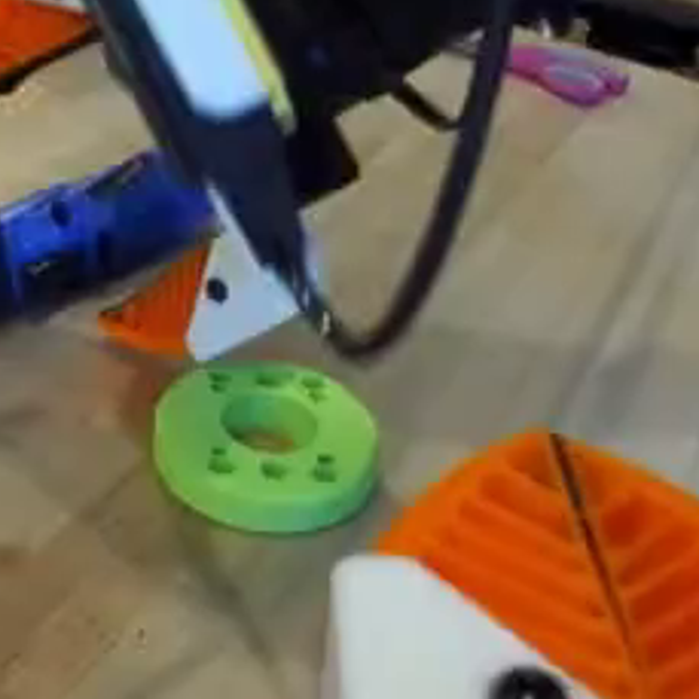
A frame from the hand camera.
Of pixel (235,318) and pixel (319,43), pixel (319,43) is higher.
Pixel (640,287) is 0 mm above the work surface.
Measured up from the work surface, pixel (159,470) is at 0 mm.
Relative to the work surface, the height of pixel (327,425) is 20 mm.
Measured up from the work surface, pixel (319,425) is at 20 mm.
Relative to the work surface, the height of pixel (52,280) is 15 mm.
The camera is 279 mm above the work surface.
